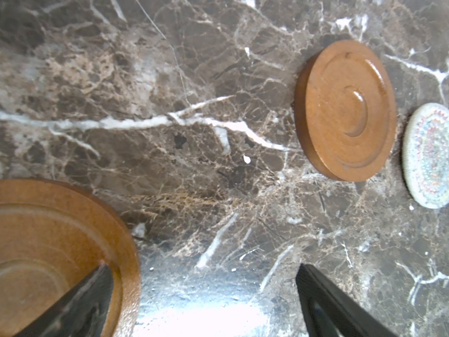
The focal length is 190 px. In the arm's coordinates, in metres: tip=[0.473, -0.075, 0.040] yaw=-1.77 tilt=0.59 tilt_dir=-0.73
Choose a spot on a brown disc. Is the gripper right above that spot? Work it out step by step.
Brown disc: pixel (345, 104)
Going straight down, the gripper lands at: (188, 254)
Error right in the image ≈ 0.132 m
Error up in the image ≈ 0.104 m
Image right, in the arm's axes = (cos(yaw), sin(yaw)) = (cos(-1.77), sin(-1.77)) = (-0.198, -0.980)
Image up, in the arm's axes = (-sin(yaw), cos(yaw)) = (0.980, -0.198)
Move = error right * image right + error up * image up = 0.132 * (-0.198, -0.980) + 0.104 * (0.980, -0.198) = (0.076, -0.150) m
Goal = tip + move = (0.473, -0.075) + (0.076, -0.150) = (0.549, -0.225) m
Length of the move = sqrt(0.076^2 + (-0.150)^2) = 0.168 m
Lined up (within 0.02 m)? 0.168 >= 0.02, so no
